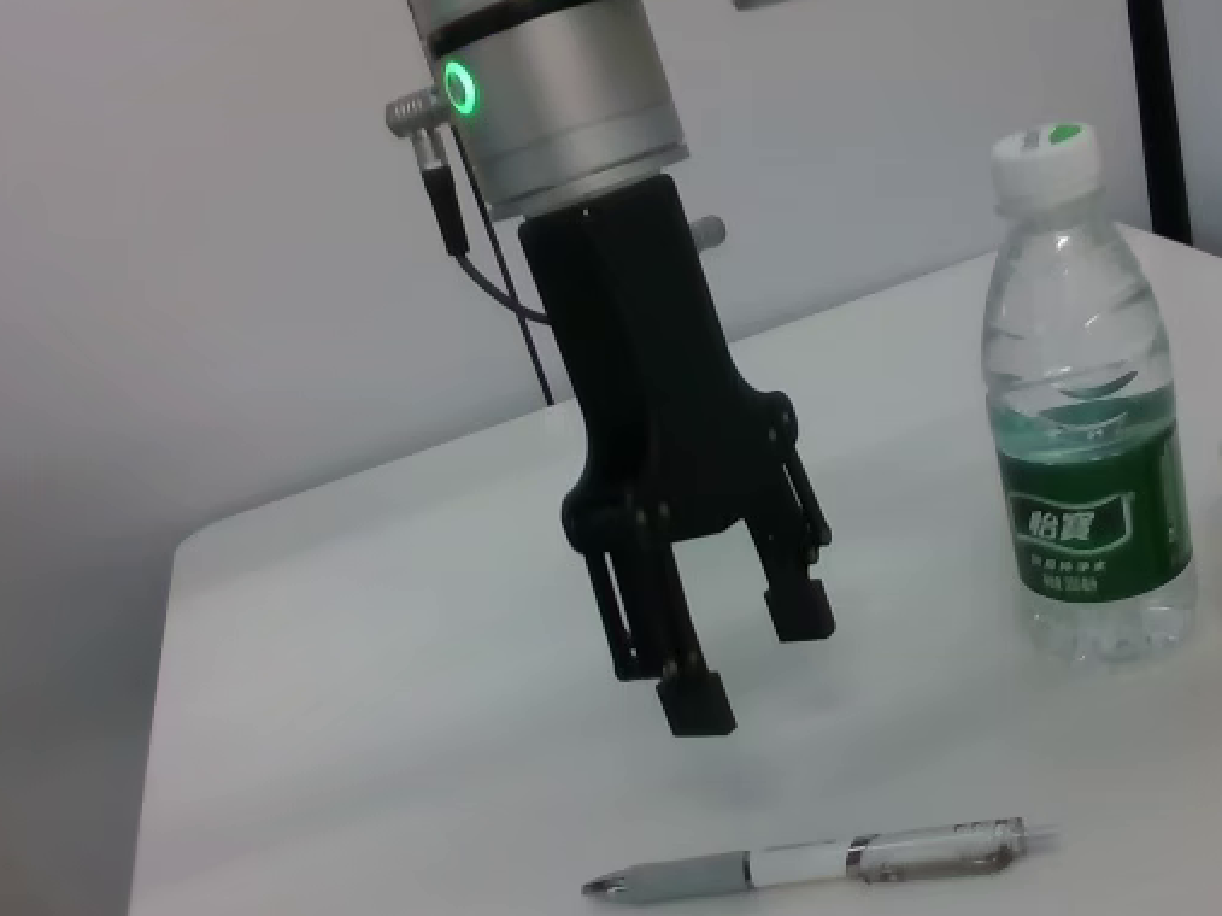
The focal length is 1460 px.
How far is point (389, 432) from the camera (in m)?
0.868
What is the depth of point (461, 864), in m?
0.500
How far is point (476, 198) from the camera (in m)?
0.808
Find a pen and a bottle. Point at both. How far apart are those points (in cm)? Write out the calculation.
Pen: pixel (965, 849), depth: about 43.7 cm
Bottle: pixel (1076, 348), depth: about 44.8 cm
Gap in the image plane: about 15.6 cm
Depth gap = 44.8 - 43.7 = 1.1 cm
Distance = sqrt(gap in the image plane^2 + depth gap^2) = sqrt(15.6^2 + 1.1^2) = 15.6 cm
